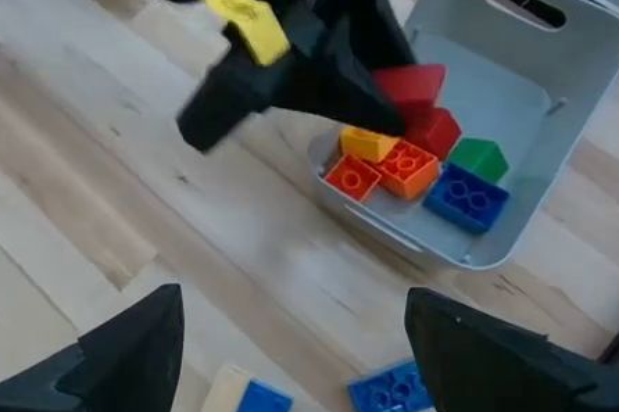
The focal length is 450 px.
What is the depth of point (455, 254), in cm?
33.4
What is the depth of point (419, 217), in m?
0.344
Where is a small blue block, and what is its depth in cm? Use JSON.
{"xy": [464, 199], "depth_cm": 32.7}
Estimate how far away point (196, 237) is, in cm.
36.6
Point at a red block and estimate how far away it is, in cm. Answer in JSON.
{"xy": [433, 133], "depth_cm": 34.1}
